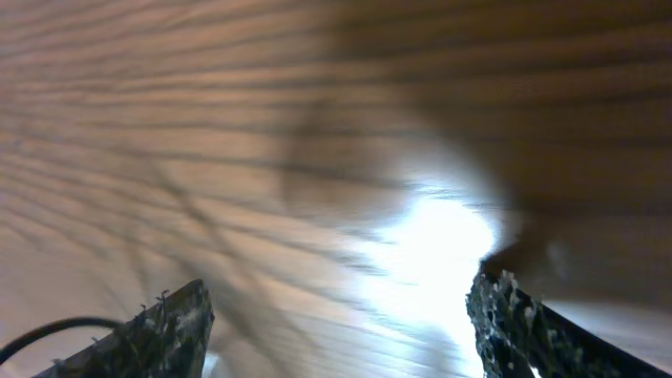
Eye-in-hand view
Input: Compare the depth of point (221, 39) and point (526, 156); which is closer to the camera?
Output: point (526, 156)
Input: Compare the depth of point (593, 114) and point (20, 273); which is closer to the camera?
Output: point (593, 114)
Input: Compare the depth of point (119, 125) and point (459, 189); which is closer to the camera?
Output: point (459, 189)
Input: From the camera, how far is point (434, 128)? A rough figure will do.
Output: 83 mm
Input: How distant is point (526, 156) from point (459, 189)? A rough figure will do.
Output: 17 mm
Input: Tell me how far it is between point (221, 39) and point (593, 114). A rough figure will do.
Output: 96 mm
